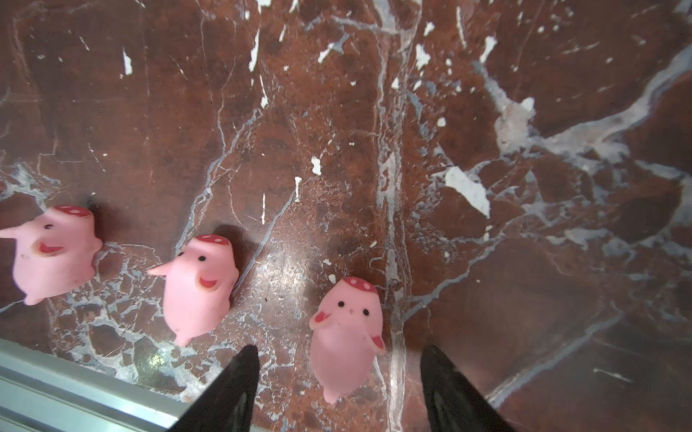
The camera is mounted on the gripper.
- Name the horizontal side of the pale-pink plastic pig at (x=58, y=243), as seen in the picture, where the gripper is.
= right
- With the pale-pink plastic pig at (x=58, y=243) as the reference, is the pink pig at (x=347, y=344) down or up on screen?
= down
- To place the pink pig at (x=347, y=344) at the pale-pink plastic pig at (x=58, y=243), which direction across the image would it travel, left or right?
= left
